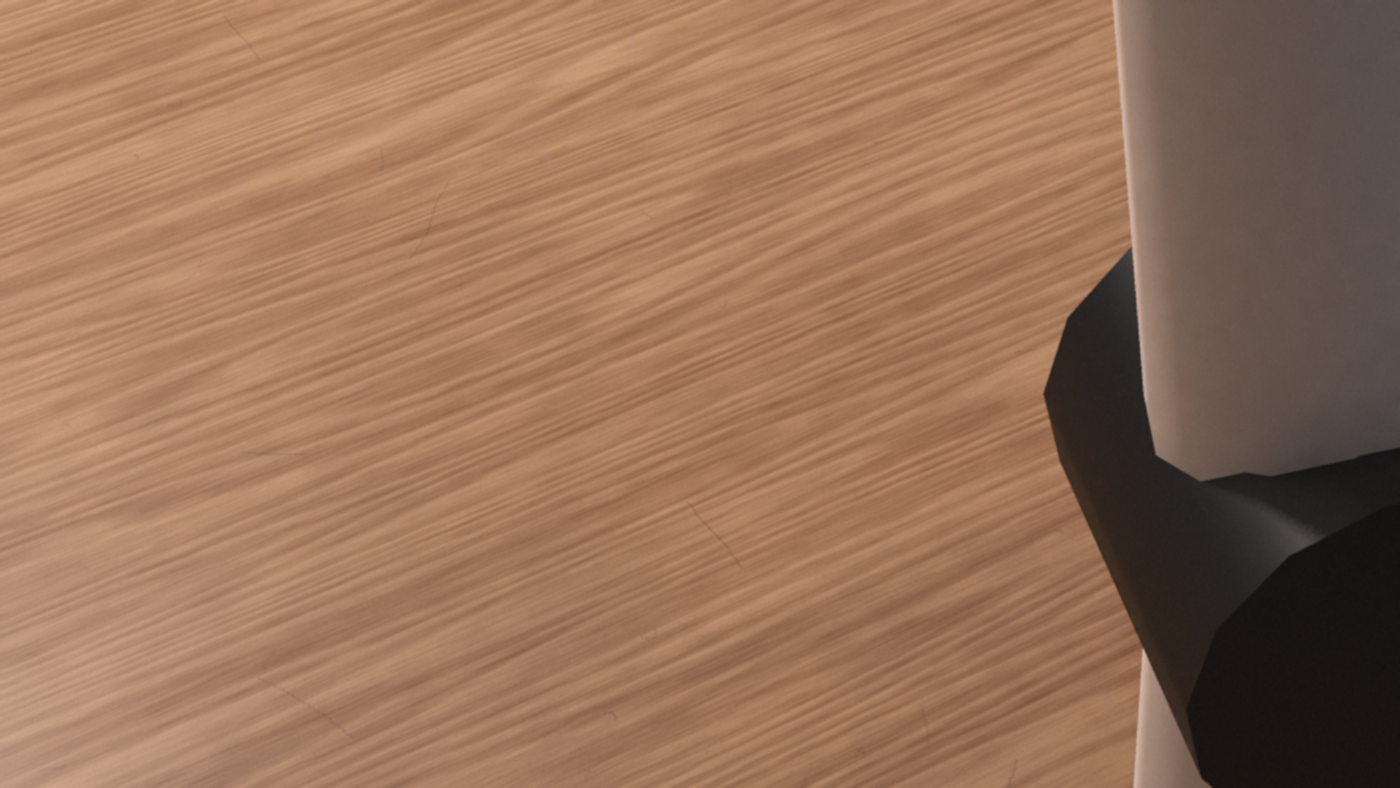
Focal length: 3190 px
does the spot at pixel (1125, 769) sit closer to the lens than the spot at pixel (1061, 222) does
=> Yes
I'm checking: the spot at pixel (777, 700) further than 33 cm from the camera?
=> Yes
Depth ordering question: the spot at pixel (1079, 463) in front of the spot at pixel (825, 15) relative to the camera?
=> Yes
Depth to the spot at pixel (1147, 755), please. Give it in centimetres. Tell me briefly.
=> It's about 53.6 cm away.
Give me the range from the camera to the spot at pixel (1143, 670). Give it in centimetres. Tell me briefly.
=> Somewhere near 53.8 cm.
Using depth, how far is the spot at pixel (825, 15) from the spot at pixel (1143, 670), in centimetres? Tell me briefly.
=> Around 45.4 cm, point to point.
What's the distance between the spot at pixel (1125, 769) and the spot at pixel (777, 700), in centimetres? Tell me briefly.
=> Roughly 8.1 cm.
